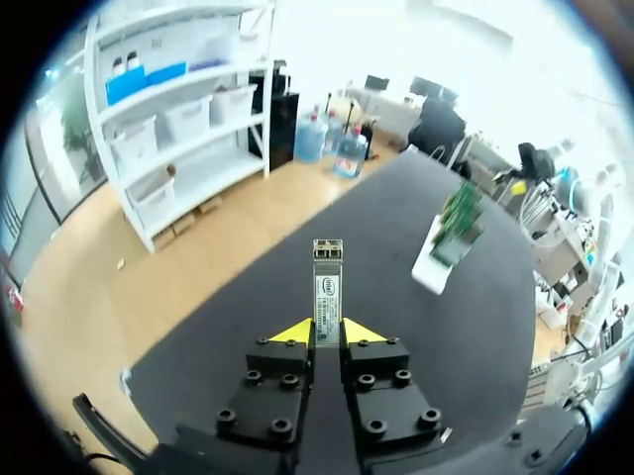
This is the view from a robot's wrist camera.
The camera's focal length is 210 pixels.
Prompt: Distance of the optical module seen at column 327, row 287 from the lens?
(a) 60 millimetres
(b) 111 millimetres
Response: (b) 111 millimetres

Prompt: Compute the depth of the spot at column 443, row 190 in camera coordinates.
(a) 1361 millimetres
(b) 636 millimetres
Response: (b) 636 millimetres

Prompt: Report the depth value at the spot at column 382, row 94.
(a) 1056 millimetres
(b) 744 millimetres
(c) 1499 millimetres
(d) 2129 millimetres
Response: (d) 2129 millimetres

Prompt: Camera distance of the spot at column 383, row 184?
(a) 351 millimetres
(b) 572 millimetres
Response: (b) 572 millimetres

Prompt: What's the camera depth reading for the spot at column 478, row 282?
(a) 692 millimetres
(b) 399 millimetres
Response: (b) 399 millimetres

